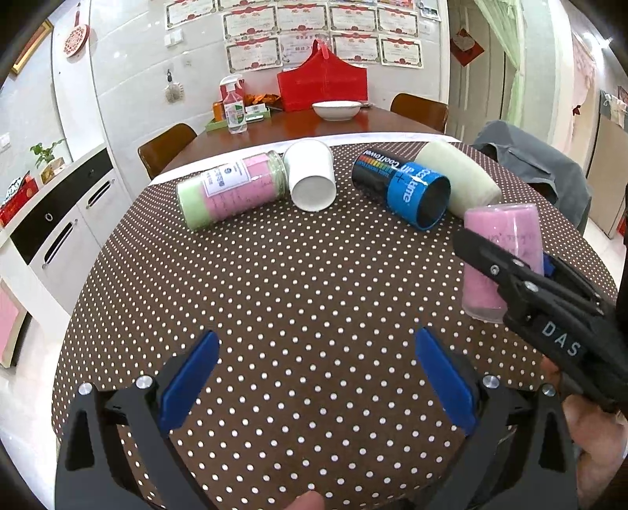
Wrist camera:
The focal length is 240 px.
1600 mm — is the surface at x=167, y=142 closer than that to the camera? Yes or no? yes
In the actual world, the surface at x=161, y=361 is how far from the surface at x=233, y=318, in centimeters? That's roughly 7.6 cm.
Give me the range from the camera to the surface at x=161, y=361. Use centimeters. About 16.0 cm.
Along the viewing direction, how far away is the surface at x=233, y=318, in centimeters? The surface at x=233, y=318 sits about 19.1 cm away.
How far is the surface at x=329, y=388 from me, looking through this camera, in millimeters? Looks like 145 mm.
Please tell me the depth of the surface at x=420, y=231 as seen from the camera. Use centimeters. 25.2 cm, roughly.
